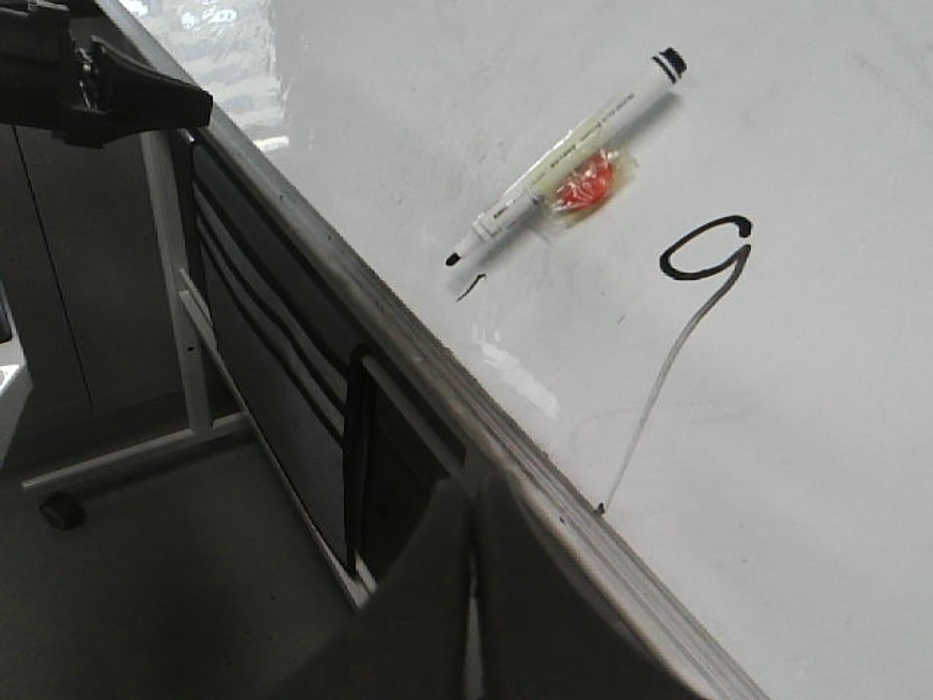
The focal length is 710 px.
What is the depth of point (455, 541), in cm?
8.9
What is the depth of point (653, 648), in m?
0.243
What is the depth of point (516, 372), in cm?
32.4
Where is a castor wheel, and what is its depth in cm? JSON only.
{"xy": [60, 509], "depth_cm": 118.9}
